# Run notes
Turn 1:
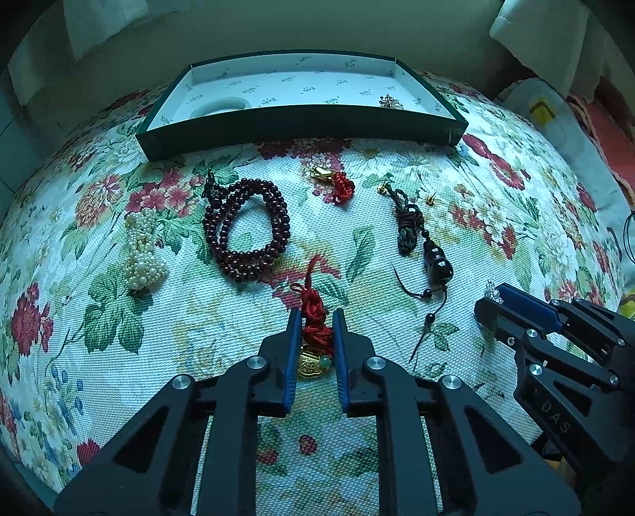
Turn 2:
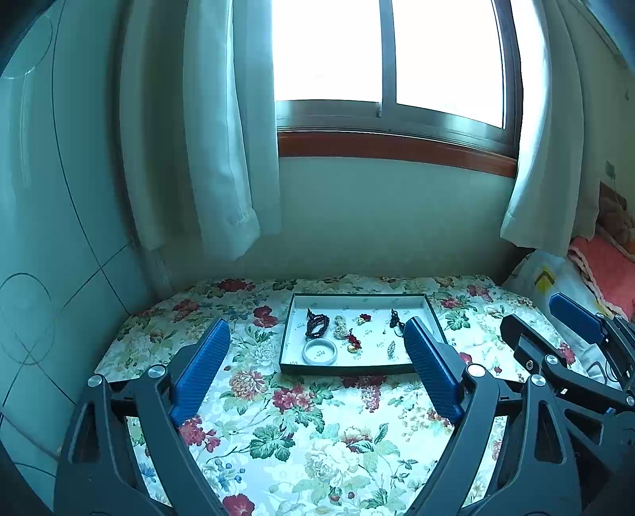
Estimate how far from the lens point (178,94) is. 17.0 inches
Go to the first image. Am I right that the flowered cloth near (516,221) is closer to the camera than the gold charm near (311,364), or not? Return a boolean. False
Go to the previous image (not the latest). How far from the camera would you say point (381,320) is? 5.2 inches
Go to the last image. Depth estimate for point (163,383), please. 2.6 inches
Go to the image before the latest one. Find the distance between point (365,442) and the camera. 3.9 inches
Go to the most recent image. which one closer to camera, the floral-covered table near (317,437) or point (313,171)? The floral-covered table near (317,437)
